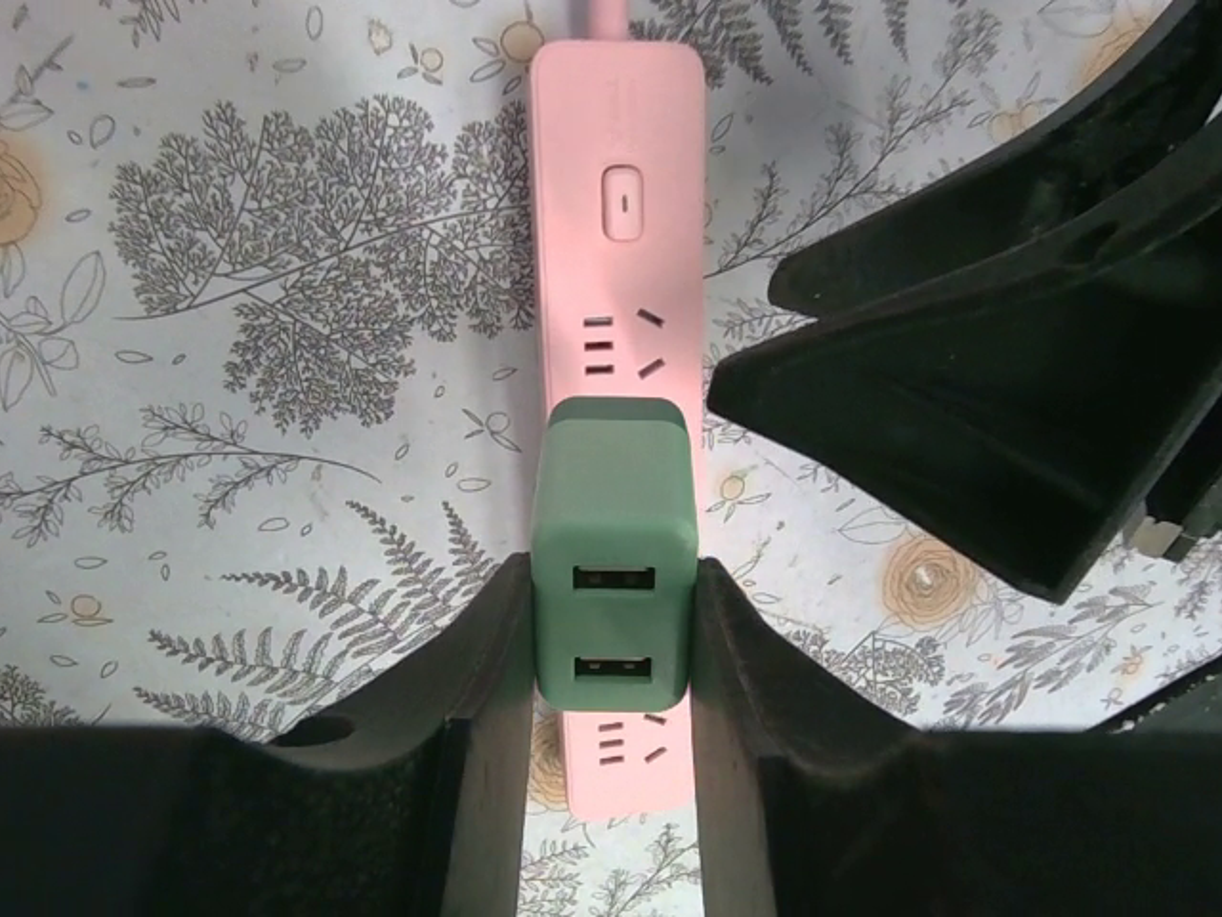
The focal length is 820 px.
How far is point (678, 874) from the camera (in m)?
0.317
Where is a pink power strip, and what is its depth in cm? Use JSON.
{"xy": [617, 90], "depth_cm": 20.0}
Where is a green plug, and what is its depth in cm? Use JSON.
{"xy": [617, 520], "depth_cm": 12.2}
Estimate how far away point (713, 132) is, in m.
0.236
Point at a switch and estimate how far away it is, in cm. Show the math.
Position in the image: (623, 180)
Edges: (622, 167), (622, 241)
Apparent size = 241 − 167 = 74 px
True size ≈ 1.8 cm
Distance = focal length × true size / apparent size = 820 × 1.8 / 74 = 19.9 cm
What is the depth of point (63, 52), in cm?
19.7
